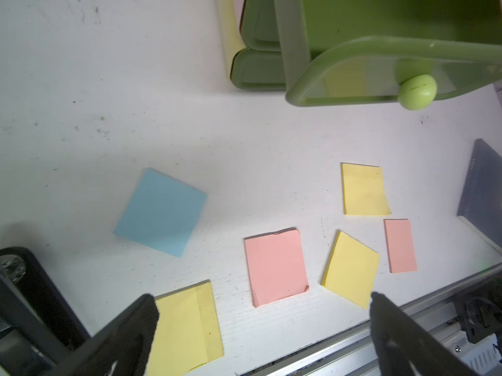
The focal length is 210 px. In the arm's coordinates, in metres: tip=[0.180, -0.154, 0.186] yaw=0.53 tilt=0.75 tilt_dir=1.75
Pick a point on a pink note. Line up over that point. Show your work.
Pink note: at (399, 240)
Spot straight below the gripper: (223, 262)
Offset right in the picture ≈ 0.280 m
Offset up in the picture ≈ 0.023 m
Picture right, in the arm's axes = (cos(yaw), sin(yaw)) = (cos(0.53), sin(0.53)) = (0.863, 0.506)
Picture up, in the arm's axes = (-sin(yaw), cos(yaw)) = (-0.506, 0.863)
Move = offset right * picture right + offset up * picture up = 0.280 * (0.863, 0.506) + 0.023 * (-0.506, 0.863) = (0.230, 0.162) m
Target = tip + move = (0.180, -0.154) + (0.230, 0.162) = (0.410, 0.008) m
Length of the move = sqrt(0.230^2 + 0.162^2) = 0.281 m
Lined up before moving (within 0.02 m)? 0.281 >= 0.02, so no
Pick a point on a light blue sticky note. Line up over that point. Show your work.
Light blue sticky note: at (161, 216)
Spot straight below the gripper: (223, 262)
Offset right in the picture ≈ -0.075 m
Offset up in the picture ≈ 0.052 m
Picture right, in the arm's axes = (cos(yaw), sin(yaw)) = (cos(0.53), sin(0.53)) = (0.863, 0.506)
Picture up, in the arm's axes = (-sin(yaw), cos(yaw)) = (-0.506, 0.863)
Move = offset right * picture right + offset up * picture up = -0.075 * (0.863, 0.506) + 0.052 * (-0.506, 0.863) = (-0.091, 0.007) m
Target = tip + move = (0.180, -0.154) + (-0.091, 0.007) = (0.089, -0.147) m
Length of the move = sqrt((-0.091)^2 + 0.007^2) = 0.091 m
Lined up before moving (within 0.02 m)? 0.091 >= 0.02, so no
